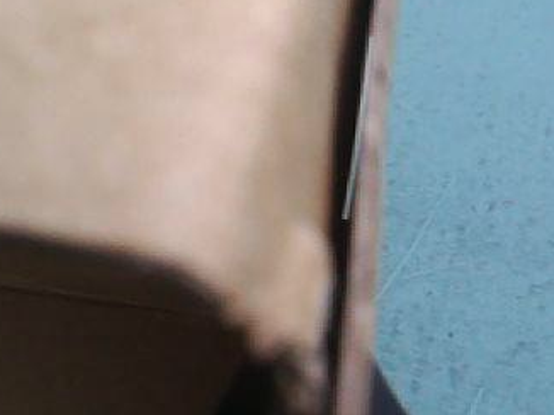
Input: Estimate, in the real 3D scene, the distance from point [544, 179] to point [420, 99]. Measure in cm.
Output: The Euclidean distance from point [544, 179] to point [420, 99] measures 5.2 cm.
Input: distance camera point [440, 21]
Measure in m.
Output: Looking through the camera, point [440, 21] is about 0.315 m away.
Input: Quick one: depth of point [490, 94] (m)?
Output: The camera sees point [490, 94] at a depth of 0.302 m.
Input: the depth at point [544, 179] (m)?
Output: In camera coordinates, point [544, 179] has a depth of 0.288 m.
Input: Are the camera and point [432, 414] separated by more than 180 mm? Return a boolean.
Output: True
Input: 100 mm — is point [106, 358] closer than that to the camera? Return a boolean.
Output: False
